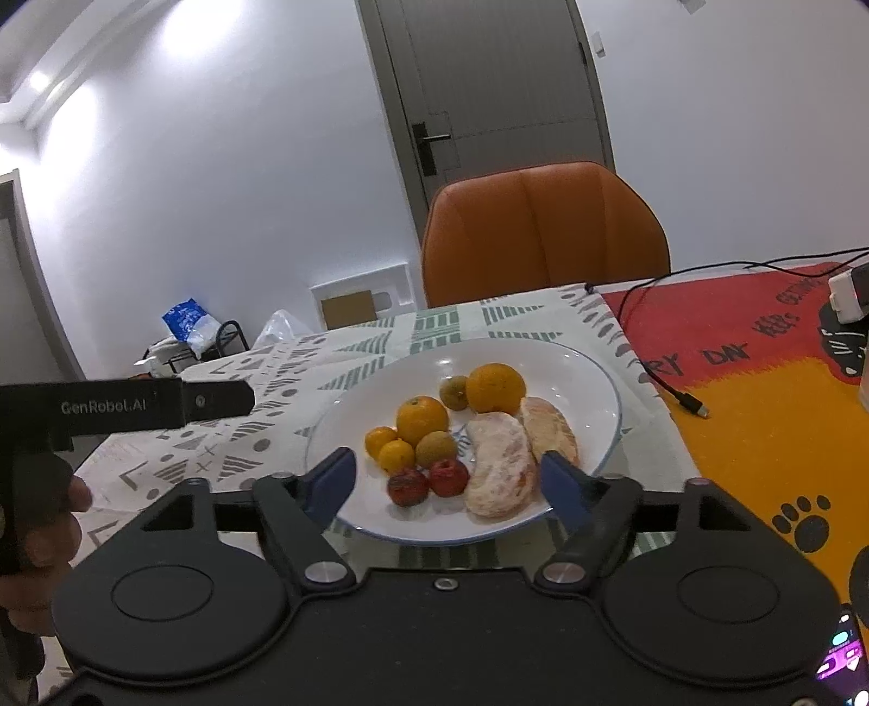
Considering only width, is the red fruit @ (x=448, y=476) narrow enough to pass between fingers opened to 1 cm? Return a boolean.
False
camera frame: the location of the red fruit @ (x=448, y=476) relative to the white plate @ (x=562, y=376), as left/right, up/down, forward/back distances?
Left by 8.3 cm, down by 5.8 cm and back by 5.0 cm.
